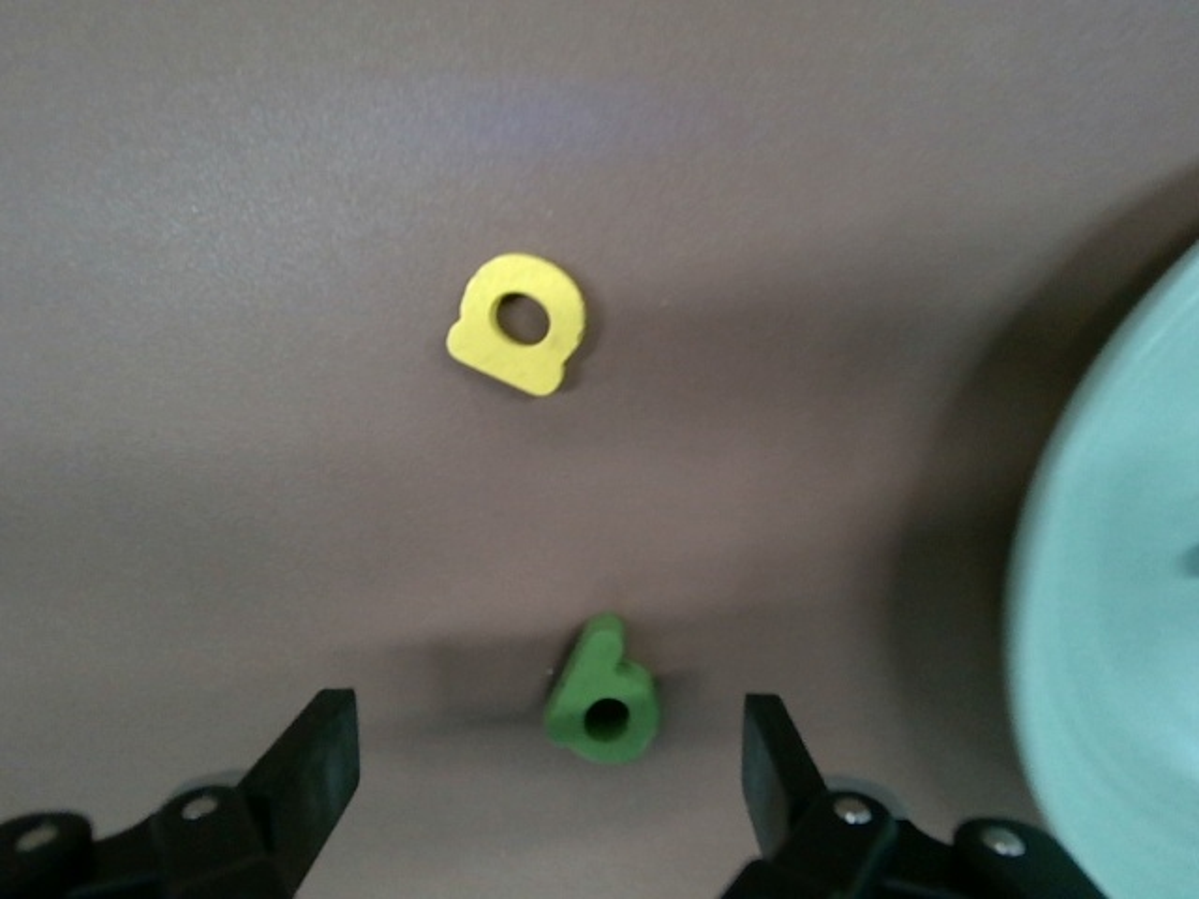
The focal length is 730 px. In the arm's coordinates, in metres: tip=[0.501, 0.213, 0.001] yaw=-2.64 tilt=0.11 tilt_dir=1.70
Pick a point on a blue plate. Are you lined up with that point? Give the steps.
Blue plate: at (1106, 572)
Going straight down, the gripper lands at: (556, 714)
Gap right in the picture ≈ 0.118 m
Gap up in the picture ≈ 0.034 m
Picture right, in the arm's axes = (cos(yaw), sin(yaw)) = (cos(-2.64), sin(-2.64)) = (-0.877, -0.481)
Picture up, in the arm's axes = (-sin(yaw), cos(yaw)) = (0.481, -0.877)
Move = gap right × picture right + gap up × picture up = 0.118 × (-0.877, -0.481) + 0.034 × (0.481, -0.877) = (-0.087, -0.087) m
Goal = tip + move = (0.501, 0.213) + (-0.087, -0.087) = (0.414, 0.126) m
Distance to move = √((-0.087)² + (-0.087)²) = 0.123 m
Lined up (within 0.02 m)? 0.123 ≥ 0.02, so no
